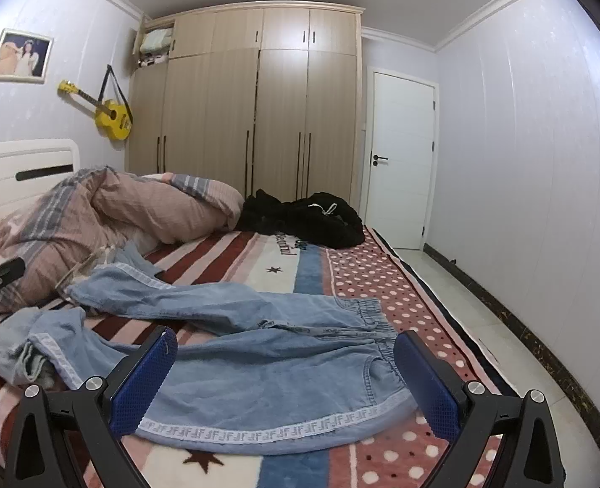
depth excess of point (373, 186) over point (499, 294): 1.15 m
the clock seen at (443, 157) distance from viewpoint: not in frame
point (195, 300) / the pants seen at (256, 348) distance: 0.20 m
